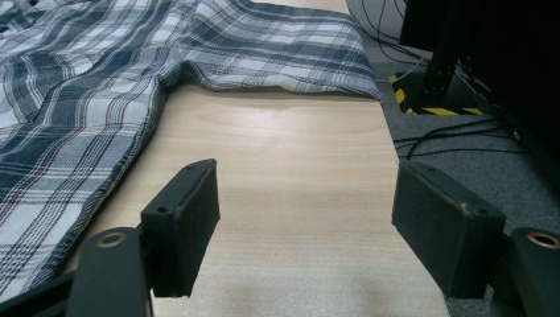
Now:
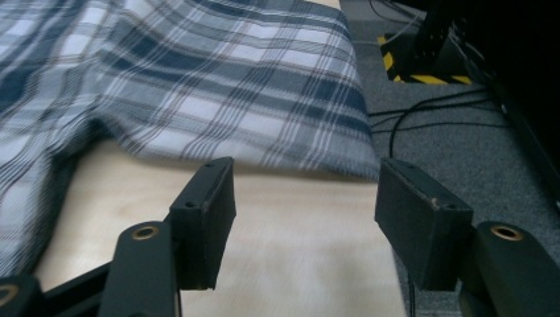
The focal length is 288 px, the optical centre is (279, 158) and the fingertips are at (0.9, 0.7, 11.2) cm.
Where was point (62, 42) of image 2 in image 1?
[152, 34]
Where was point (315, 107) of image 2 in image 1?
[332, 63]
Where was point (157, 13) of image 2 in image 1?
[218, 16]
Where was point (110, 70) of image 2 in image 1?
[187, 47]
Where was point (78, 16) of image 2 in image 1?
[161, 22]
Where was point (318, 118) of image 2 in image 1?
[335, 68]
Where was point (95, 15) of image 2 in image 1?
[173, 21]
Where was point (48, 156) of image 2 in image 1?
[156, 80]
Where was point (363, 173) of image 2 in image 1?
[368, 92]
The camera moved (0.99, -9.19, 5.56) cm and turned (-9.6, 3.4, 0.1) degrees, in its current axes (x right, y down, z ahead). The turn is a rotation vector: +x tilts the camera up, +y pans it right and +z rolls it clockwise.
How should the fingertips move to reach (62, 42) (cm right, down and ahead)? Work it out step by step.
Match in image 1: (152, 34)
Lens distortion: small
With the camera's turn undone = (152, 34) rotated by (9.6, -3.4, -0.1) degrees = (117, -33)
Disparity in y = -33 − 42 = -75 px
Pixels from centre = -33 − 158 = -191 px
Depth = (focal length × move down − pixels from centre × move ahead) / disparity = (288 × (-9.19) − (-191) × 5.56) / (-75) = (-2646.72 − (-1061.96)) / (-75) = -1584.76 / (-75) = 21.1 cm
Right of the camera = (x − centre x) × depth / focal length = (62 − 279) × 21.1 / 288 = -15.9 cm
Down from the camera = (y − centre y) × depth / focal length = (42 − 158) × 21.1 / 288 = -8.5 cm
From the fingertips = (right, down, depth) − fingertips = (-15.9, -8.5, 21.1) − (0.9, 0.7, 11.2) = (-16.8, -9.2, 9.9) cm
Between the fingers? no
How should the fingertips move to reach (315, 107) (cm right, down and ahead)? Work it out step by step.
Match in image 1: (332, 63)
Lens distortion: small
With the camera's turn undone = (332, 63) rotated by (9.6, -3.4, -0.1) degrees = (317, 7)
Disparity in y = 7 − 107 = -100 px
Pixels from centre = 7 − 158 = -151 px
Depth = (focal length × move down − pixels from centre × move ahead) / disparity = (288 × (-9.19) − (-151) × 5.56) / (-100) = (-2646.72 − (-839.56)) / (-100) = -1807.16 / (-100) = 18.1 cm
Right of the camera = (x − centre x) × depth / focal length = (315 − 279) × 18.1 / 288 = 2.3 cm
Down from the camera = (y − centre y) × depth / focal length = (107 − 158) × 18.1 / 288 = -3.2 cm
From the fingertips = (right, down, depth) − fingertips = (2.3, -3.2, 18.1) − (0.9, 0.7, 11.2) = (1.4, -3.9, 6.9) cm
Between the fingers? no
